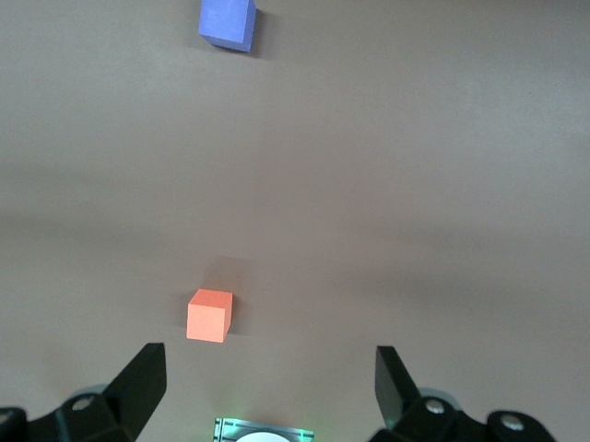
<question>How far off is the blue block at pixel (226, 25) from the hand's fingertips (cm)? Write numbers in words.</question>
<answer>forty-four centimetres</answer>
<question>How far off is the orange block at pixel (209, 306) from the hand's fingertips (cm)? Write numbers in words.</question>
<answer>forty-four centimetres</answer>
